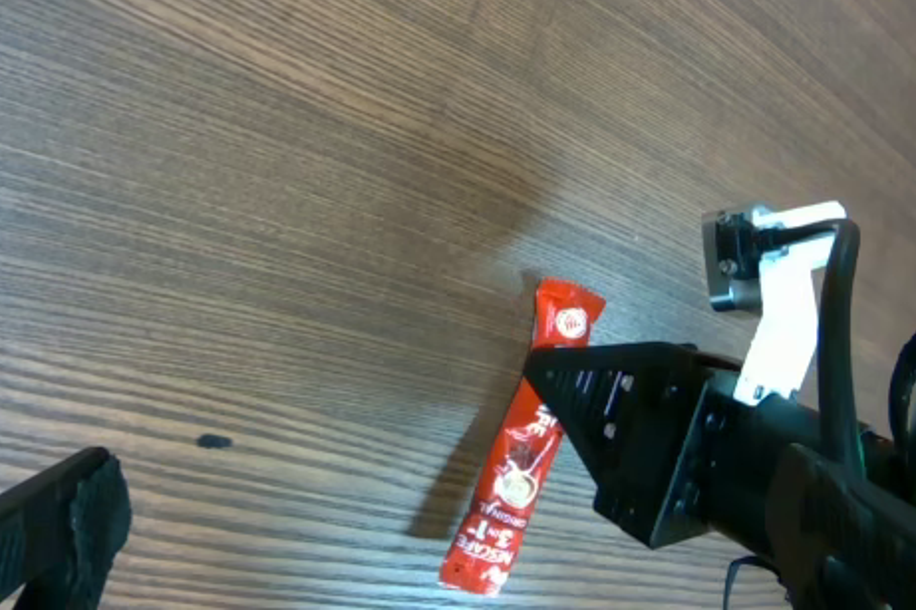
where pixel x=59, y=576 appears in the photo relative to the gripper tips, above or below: Below
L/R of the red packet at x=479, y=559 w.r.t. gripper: Right
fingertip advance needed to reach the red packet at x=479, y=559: 13.2 cm
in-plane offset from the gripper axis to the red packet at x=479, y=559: 1.5 cm to the right, 18.3 cm down
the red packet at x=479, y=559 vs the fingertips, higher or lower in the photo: Lower
